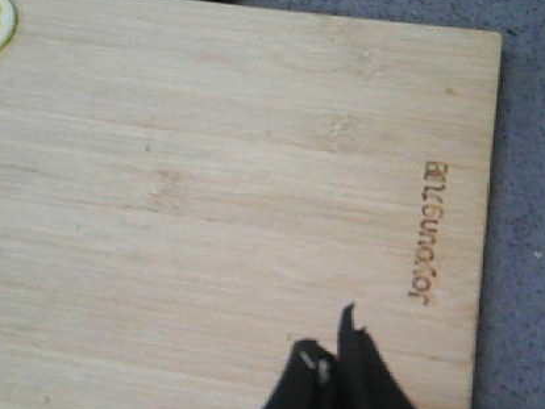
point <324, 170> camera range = 0.294 meters
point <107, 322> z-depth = 0.270 meters
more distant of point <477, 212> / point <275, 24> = point <275, 24>
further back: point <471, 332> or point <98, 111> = point <98, 111>
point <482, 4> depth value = 0.354 meters
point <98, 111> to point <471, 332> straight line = 0.203 meters
